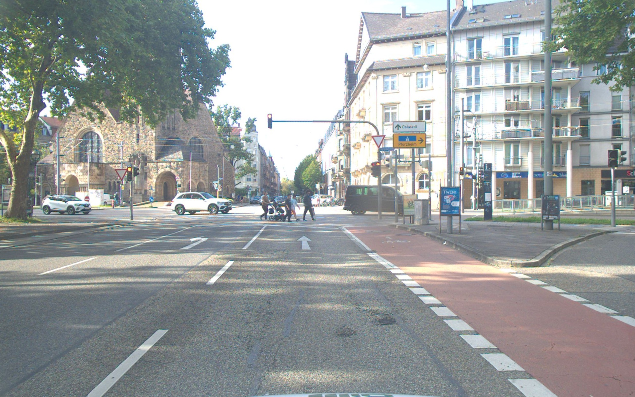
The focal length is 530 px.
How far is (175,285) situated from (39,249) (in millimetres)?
9514

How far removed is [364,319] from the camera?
6461 millimetres

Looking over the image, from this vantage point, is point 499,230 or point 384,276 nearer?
point 384,276

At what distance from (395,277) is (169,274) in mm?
4198

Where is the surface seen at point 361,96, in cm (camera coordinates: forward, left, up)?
(7239, -526, 1282)

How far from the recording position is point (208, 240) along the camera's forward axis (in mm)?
17378

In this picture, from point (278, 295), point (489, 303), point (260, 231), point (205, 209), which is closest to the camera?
point (489, 303)

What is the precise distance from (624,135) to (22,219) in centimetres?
5625

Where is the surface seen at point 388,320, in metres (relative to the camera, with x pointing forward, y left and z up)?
(6.54, -0.81, -1.46)

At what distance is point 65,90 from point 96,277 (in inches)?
1174

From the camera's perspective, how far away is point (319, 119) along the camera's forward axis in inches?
1250

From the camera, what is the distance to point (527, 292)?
825 centimetres

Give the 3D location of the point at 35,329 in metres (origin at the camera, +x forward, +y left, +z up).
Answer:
(6.06, 3.26, -1.45)

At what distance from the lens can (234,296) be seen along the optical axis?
7931mm

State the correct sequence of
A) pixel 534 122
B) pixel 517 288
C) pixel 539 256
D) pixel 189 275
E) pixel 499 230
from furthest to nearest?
1. pixel 534 122
2. pixel 499 230
3. pixel 539 256
4. pixel 189 275
5. pixel 517 288

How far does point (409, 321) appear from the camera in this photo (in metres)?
6.37

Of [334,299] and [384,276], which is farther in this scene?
[384,276]

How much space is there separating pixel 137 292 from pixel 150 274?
6.53ft

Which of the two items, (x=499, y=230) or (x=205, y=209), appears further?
(x=205, y=209)

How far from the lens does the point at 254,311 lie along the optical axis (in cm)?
700

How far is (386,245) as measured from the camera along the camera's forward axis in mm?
15755

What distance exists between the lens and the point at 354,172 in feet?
246

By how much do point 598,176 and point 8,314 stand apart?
199ft
